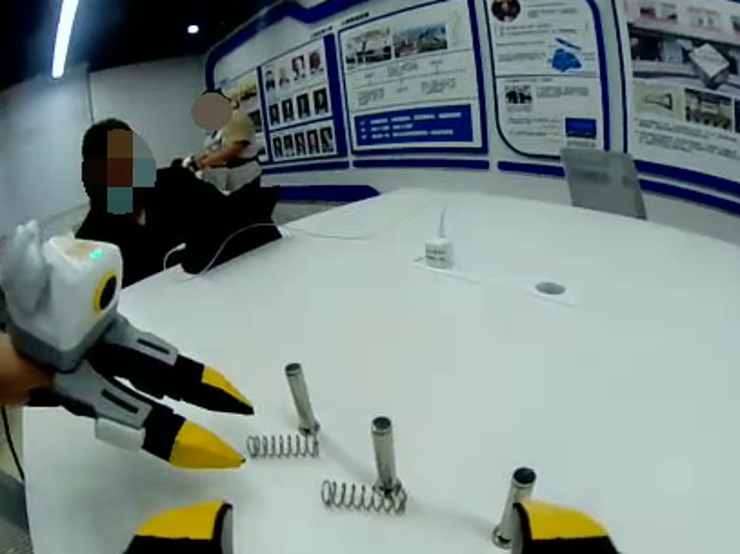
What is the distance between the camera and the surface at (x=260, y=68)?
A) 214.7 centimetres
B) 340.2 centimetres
B) 340.2 centimetres

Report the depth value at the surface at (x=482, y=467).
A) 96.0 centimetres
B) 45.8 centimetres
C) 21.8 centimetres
C) 21.8 centimetres

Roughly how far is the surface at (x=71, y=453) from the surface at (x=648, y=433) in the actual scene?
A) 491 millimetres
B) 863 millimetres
A) 491 millimetres

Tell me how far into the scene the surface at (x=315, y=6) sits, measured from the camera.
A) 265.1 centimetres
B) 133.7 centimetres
A) 265.1 centimetres

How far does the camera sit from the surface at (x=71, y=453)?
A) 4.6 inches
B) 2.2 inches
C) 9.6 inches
C) 9.6 inches

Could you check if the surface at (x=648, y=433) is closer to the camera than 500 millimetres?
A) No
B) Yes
B) Yes

